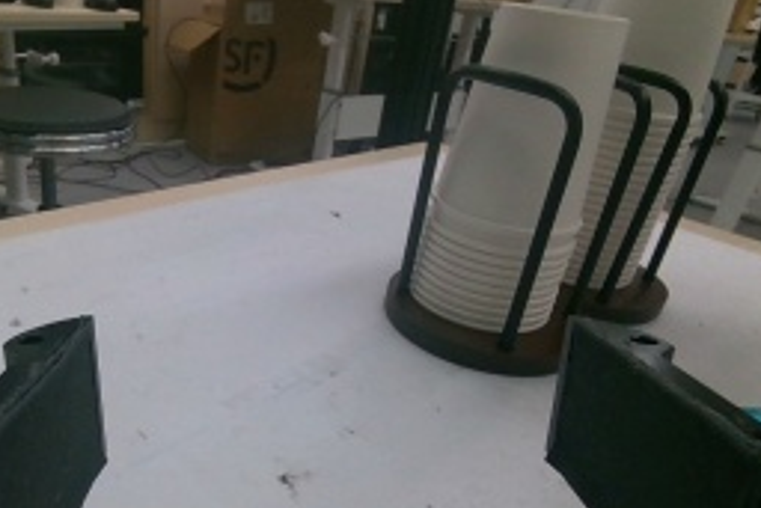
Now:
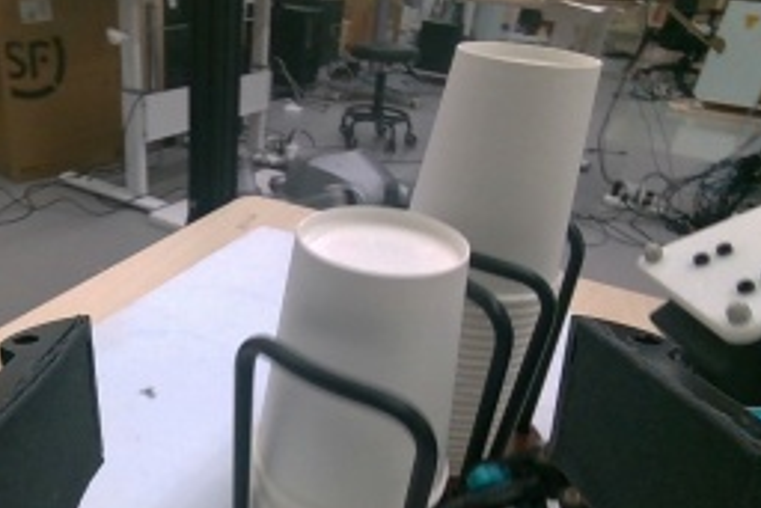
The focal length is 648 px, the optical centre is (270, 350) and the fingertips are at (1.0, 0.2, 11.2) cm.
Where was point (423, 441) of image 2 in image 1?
[572, 122]
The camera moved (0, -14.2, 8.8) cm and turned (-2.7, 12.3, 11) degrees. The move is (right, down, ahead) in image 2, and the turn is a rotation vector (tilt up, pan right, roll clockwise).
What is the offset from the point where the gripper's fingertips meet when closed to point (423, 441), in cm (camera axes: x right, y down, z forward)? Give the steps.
In image 1: (572, 122)
Lens distortion: small
Without the rotation = (572, 122) rotated by (2.7, -12.3, -11) degrees = (372, 65)
Parallax in y = 65 - 441 = -376 px
Pixels from centre = 65 - 350 = -285 px
Depth = (focal length · move down - pixels from centre · move ahead) / parallax = (648 · (-14.2) - (-285) · 8.8) / (-376) = (-9201.6 - (-2508)) / (-376) = -6693.6 / (-376) = 17.8 cm
Right of the camera = (x - centre x) · depth / focal length = (423 - 270) · 17.8 / 648 = 4.2 cm
Down from the camera = (y - centre y) · depth / focal length = (441 - 350) · 17.8 / 648 = 2.5 cm
Offset = (right, down, depth) - fingertips = (4.2, 2.5, 17.8) - (1.0, 0.2, 11.2) = (3.2, 2.3, 6.6) cm
Would closing now pinch that exact spot? no
